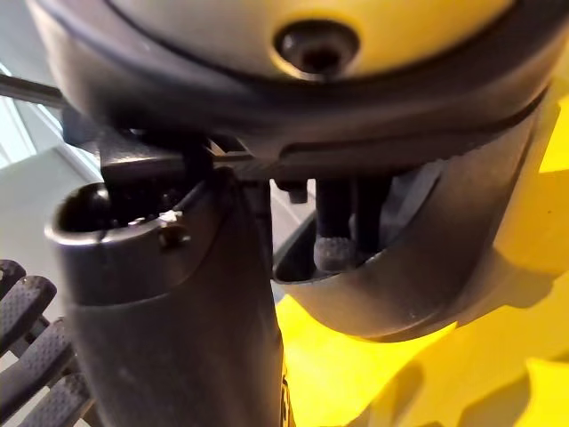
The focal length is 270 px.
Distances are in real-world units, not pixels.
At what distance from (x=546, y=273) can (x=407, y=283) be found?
0.255ft

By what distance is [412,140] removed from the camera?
0.064 meters

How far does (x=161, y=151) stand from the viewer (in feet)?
0.197

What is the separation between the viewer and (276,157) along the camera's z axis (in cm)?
7.0

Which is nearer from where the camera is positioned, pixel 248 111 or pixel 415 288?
pixel 248 111

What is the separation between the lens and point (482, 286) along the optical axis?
119 millimetres

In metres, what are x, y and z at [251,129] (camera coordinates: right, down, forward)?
(-0.009, -0.020, 0.062)

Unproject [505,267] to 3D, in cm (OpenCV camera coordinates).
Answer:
(10.4, 2.4, 13.0)

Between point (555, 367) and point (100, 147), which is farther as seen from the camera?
point (555, 367)

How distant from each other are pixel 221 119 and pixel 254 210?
0.034 metres

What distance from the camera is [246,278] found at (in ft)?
0.222

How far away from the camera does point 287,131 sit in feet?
0.200

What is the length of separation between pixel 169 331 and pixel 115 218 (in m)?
0.029

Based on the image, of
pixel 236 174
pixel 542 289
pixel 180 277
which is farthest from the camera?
pixel 542 289

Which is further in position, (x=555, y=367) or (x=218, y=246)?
(x=555, y=367)

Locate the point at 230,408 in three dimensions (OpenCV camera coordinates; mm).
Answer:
(-14, 45, 65)

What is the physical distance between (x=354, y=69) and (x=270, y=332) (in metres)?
0.070

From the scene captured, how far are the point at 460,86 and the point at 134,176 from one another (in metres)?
0.070

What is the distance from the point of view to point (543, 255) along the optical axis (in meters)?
0.126

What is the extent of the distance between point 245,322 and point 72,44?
7.2 centimetres

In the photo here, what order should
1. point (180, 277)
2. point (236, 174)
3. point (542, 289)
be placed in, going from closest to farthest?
point (180, 277), point (236, 174), point (542, 289)

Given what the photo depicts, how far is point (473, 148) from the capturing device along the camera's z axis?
68mm

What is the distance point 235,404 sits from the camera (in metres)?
0.065
